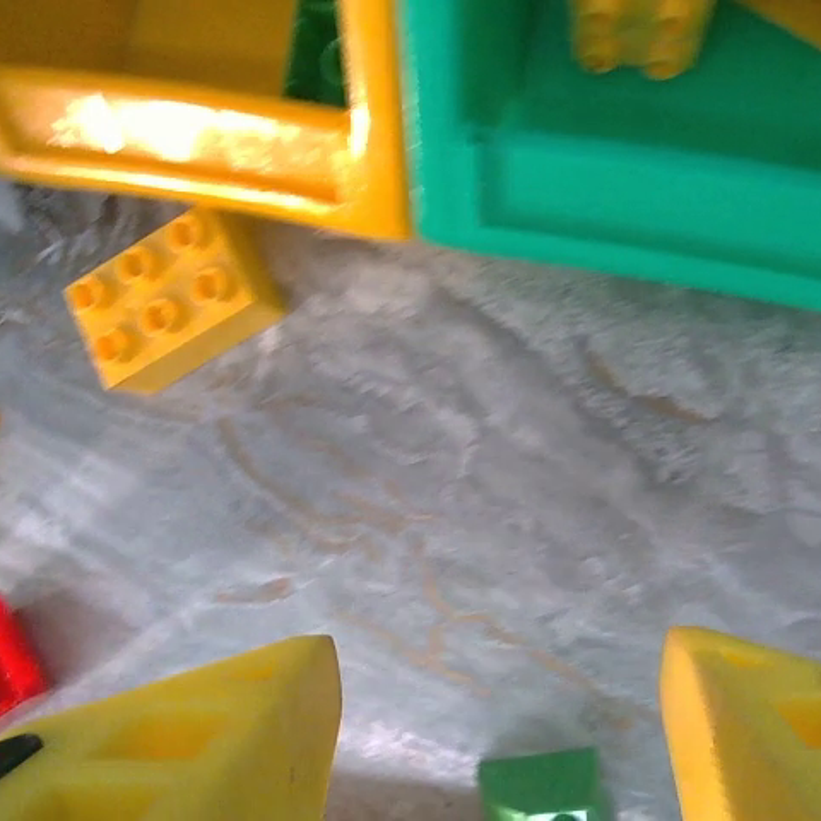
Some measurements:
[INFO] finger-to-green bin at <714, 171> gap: 0.097 metres
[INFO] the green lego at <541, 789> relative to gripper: 0.011 metres to the right, 0.078 metres down and 0.036 metres forward
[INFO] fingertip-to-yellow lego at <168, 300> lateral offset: 0.085 metres to the left
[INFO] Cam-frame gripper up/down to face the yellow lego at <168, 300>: up
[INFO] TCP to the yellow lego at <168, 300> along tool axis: 0.100 metres
